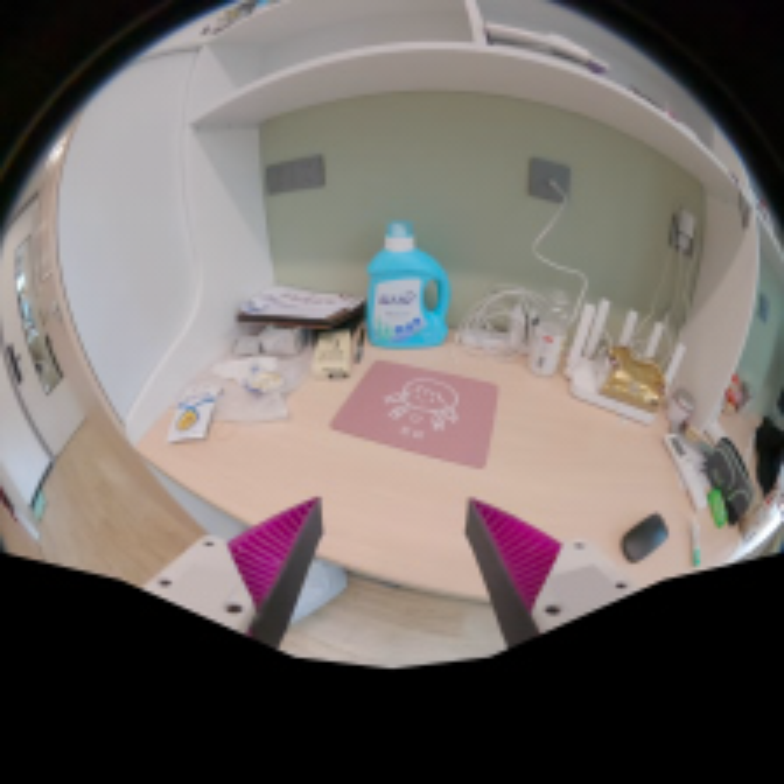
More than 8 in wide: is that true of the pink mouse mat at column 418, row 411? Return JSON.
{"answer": true}
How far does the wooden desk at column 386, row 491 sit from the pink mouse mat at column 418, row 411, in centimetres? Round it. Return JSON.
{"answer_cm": 17}
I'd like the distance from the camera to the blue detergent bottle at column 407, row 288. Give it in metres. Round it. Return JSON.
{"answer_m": 0.60}
